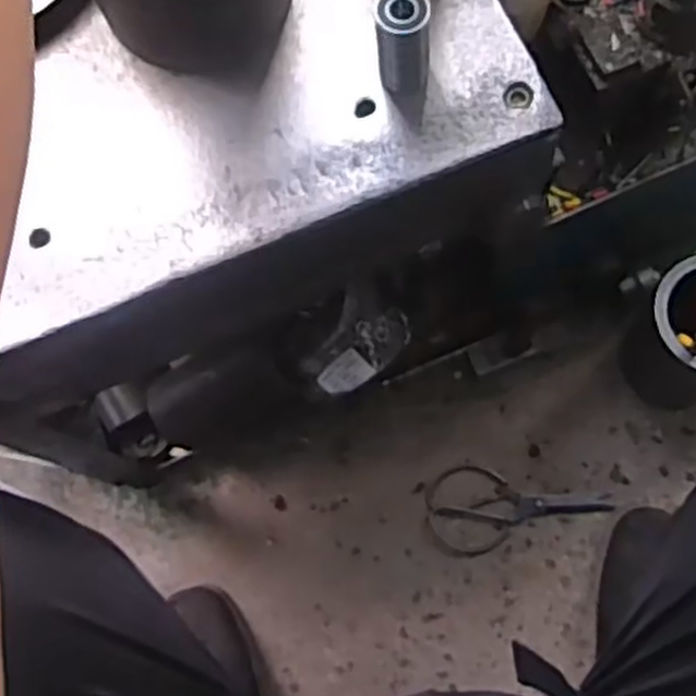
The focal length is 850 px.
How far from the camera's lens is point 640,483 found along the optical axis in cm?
92.4

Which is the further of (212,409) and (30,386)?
(212,409)

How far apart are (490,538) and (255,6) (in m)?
0.611

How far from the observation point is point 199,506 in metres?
0.966

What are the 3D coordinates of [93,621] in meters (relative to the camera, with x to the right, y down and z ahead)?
(-0.139, 0.151, 0.497)

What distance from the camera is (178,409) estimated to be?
0.884 meters

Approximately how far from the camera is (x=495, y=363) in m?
0.942

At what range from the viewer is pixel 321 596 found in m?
0.928

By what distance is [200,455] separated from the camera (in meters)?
0.973

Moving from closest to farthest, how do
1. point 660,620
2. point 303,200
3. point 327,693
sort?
point 660,620 < point 303,200 < point 327,693

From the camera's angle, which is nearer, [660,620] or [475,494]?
[660,620]

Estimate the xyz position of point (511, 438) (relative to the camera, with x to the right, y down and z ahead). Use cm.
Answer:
(18.7, 10.1, 95.0)

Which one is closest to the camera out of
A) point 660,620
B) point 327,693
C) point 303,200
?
point 660,620

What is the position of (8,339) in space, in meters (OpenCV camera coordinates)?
(-0.204, -0.006, 0.543)

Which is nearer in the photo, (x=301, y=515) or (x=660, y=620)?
(x=660, y=620)

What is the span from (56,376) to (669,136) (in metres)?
0.556

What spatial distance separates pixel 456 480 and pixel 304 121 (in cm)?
50.0

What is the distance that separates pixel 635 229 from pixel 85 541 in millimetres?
633

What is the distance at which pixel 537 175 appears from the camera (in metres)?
0.617

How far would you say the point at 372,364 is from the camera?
0.887 m

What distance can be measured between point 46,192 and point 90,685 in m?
0.300

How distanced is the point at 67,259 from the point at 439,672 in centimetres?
58.3

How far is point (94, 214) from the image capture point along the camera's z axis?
562 millimetres
